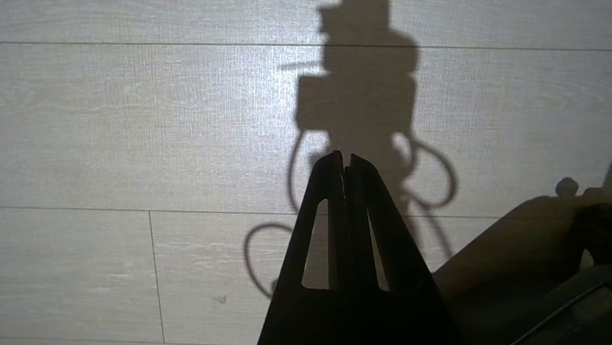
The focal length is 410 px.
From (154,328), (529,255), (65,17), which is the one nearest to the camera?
(65,17)

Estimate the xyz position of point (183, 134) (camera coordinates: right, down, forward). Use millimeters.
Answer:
(-142, -44, 477)

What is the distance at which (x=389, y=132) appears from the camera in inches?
18.51

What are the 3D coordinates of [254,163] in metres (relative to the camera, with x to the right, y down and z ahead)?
(-0.060, -0.011, 0.483)

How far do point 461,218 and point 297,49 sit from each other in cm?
27.9

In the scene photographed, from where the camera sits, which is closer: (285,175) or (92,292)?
(285,175)

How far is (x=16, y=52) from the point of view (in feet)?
1.505

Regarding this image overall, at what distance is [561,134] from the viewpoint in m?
0.465

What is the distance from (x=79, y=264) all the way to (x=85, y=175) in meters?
0.125

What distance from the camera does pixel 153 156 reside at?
19.08 inches

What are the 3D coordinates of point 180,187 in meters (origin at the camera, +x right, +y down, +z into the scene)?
(-0.151, 0.018, 0.494)

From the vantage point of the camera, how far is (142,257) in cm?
52.1

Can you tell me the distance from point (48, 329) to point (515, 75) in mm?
680

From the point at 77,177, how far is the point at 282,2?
31.9 cm

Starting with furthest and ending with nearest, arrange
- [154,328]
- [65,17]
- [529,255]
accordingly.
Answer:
[154,328] → [529,255] → [65,17]

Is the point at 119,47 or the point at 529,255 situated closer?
the point at 119,47

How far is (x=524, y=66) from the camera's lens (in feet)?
1.466

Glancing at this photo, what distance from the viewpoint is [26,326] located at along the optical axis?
557 millimetres

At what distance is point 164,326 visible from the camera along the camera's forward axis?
0.547 metres

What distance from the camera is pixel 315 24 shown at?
0.442 meters

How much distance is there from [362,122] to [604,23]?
27.3 centimetres

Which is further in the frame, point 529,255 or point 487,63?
point 529,255

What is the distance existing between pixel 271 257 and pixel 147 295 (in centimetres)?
17.7
